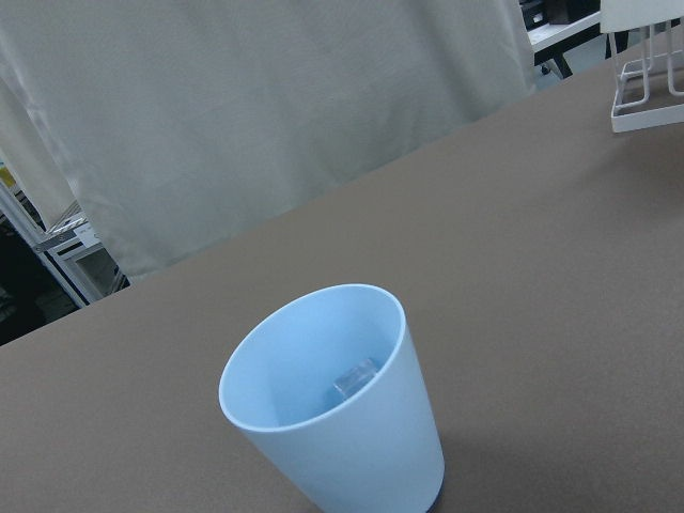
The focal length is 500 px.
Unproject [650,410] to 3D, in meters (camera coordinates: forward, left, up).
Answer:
(0.202, -0.125, -0.062)

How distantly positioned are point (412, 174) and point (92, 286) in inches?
36.20

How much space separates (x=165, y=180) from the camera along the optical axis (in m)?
1.054

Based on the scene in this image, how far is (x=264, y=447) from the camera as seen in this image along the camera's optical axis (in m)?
0.172

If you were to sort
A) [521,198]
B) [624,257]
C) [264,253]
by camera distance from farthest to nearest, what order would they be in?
[264,253] > [521,198] > [624,257]

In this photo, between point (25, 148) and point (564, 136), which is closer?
point (564, 136)

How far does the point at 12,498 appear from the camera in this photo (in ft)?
1.063

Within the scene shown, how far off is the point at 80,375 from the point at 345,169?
79.5 centimetres

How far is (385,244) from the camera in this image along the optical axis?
410 mm

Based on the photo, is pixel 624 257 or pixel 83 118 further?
pixel 83 118

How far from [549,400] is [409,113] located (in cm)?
96.4

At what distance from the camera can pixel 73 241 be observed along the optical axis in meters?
1.090

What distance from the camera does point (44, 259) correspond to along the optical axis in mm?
1096

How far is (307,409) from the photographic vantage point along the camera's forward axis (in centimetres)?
23.0

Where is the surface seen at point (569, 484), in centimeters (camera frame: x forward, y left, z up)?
(19.0, -8.7, -8.7)

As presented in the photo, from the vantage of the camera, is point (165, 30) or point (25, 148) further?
point (25, 148)

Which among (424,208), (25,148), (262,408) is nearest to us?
(262,408)

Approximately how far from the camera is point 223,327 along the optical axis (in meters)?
0.401

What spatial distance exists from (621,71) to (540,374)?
1.374 feet

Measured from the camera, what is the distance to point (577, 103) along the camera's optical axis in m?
0.491

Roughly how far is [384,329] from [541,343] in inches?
3.73

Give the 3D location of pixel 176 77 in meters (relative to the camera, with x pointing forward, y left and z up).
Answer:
(0.988, 0.329, 0.362)

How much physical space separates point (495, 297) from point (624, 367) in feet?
0.286
